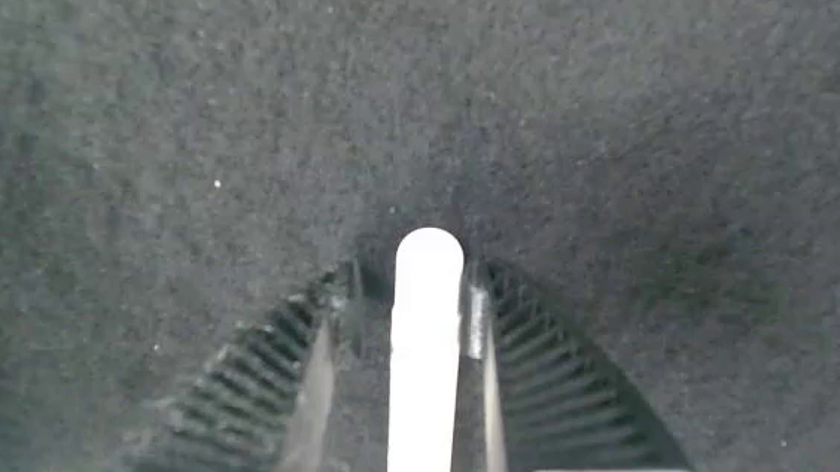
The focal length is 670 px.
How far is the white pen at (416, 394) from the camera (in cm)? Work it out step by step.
Actual size ≈ 1.2 cm
Edges: (389, 394), (456, 394)
Size in the image = 456 - 389 = 67 px
Distance from the camera = focal length · actual size / size in the image = 670 · 1.2 / 67 = 12.0 cm
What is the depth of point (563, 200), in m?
0.117
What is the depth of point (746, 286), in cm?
12.2
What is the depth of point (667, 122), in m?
0.111
